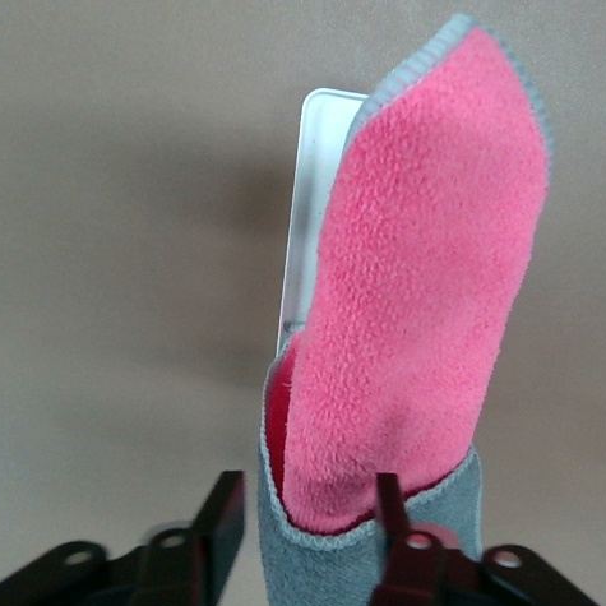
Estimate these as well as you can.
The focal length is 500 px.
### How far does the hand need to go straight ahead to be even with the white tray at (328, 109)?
8.3 cm

